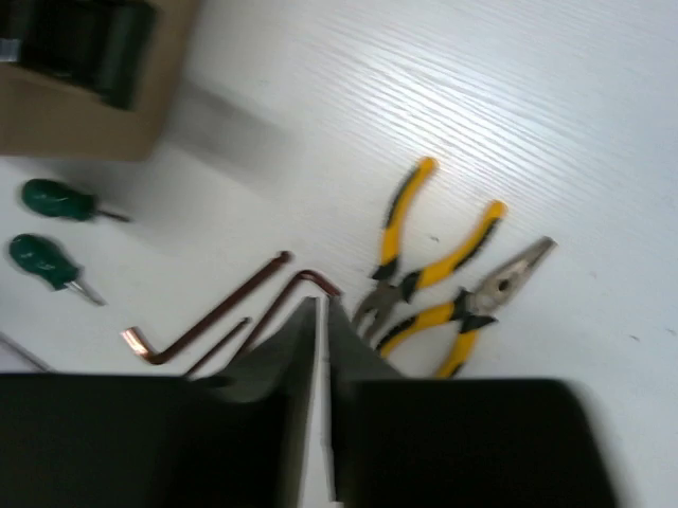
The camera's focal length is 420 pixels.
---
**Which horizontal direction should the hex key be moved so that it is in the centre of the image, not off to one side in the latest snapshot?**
right

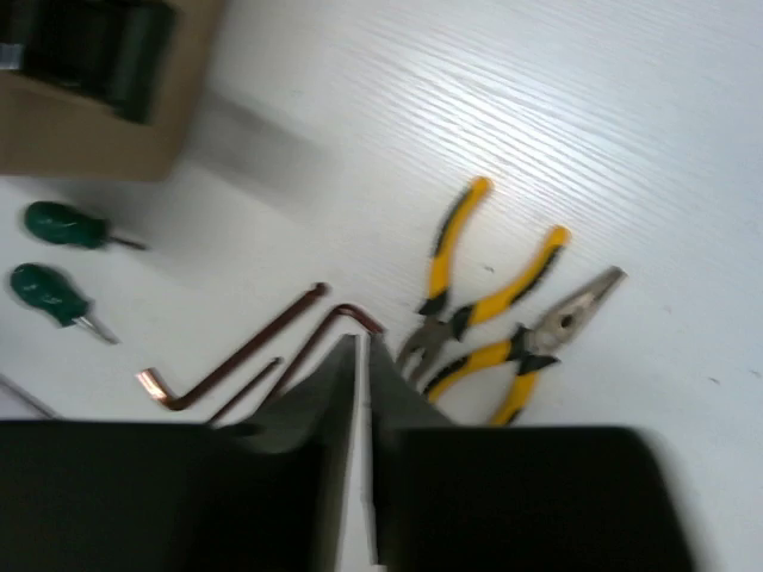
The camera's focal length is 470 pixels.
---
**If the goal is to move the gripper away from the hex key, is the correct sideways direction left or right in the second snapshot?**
right

